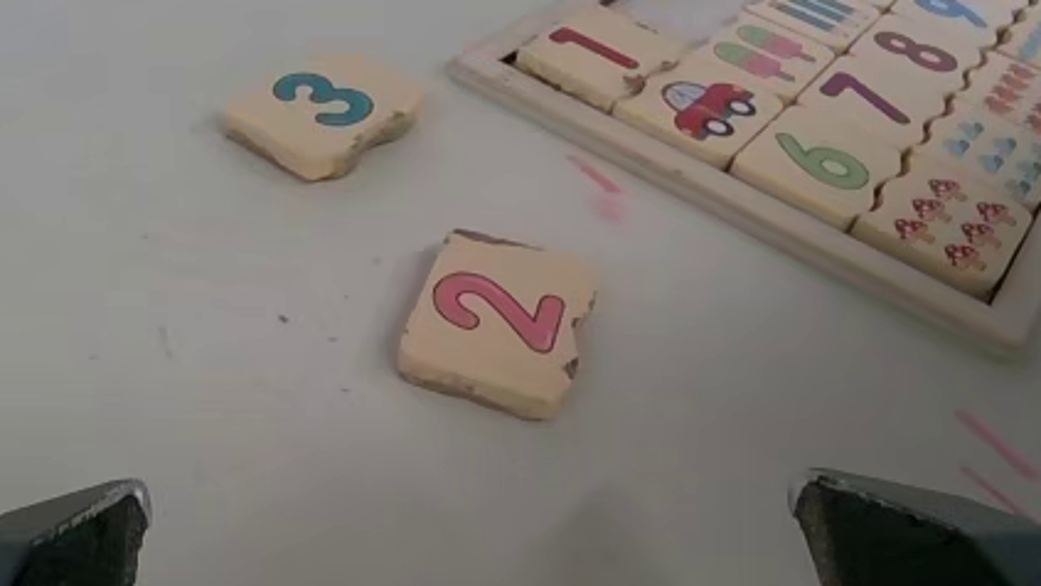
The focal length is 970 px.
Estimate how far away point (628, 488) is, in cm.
14.1
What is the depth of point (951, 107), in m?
0.227
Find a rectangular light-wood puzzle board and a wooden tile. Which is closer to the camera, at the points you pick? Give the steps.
Rectangular light-wood puzzle board: pixel (884, 99), depth ~ 22.3 cm
Wooden tile: pixel (500, 309), depth ~ 15.7 cm
Compare the depths: 15.7 < 22.3
Closer: wooden tile
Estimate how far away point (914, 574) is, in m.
0.081
